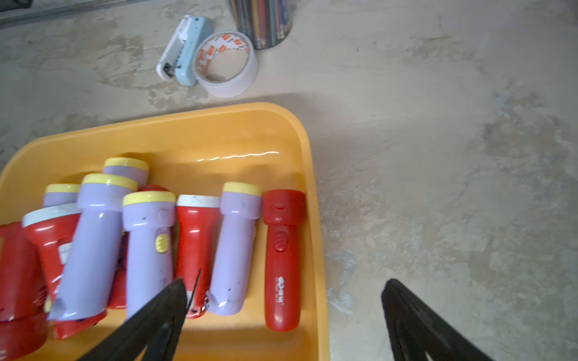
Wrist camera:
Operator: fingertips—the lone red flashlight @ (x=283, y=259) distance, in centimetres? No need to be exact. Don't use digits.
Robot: ten centimetres
